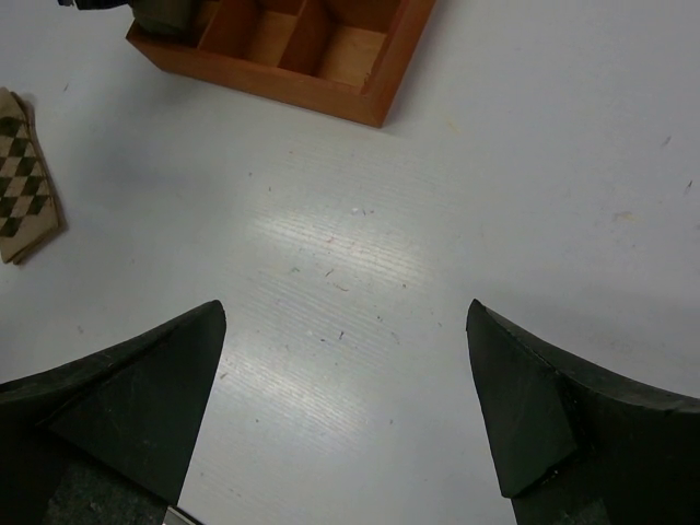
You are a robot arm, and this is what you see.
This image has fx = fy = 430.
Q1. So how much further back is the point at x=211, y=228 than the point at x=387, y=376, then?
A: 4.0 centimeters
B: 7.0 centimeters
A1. B

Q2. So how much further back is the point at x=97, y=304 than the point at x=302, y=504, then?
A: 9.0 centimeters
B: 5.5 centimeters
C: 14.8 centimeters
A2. A

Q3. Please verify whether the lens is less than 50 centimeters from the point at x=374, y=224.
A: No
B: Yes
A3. B

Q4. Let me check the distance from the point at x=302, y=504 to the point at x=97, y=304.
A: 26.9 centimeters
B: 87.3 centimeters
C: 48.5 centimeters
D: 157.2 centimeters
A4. A

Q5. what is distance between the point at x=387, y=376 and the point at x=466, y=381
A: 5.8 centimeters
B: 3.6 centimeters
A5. A

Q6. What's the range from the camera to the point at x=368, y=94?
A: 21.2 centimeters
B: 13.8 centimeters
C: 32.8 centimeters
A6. C

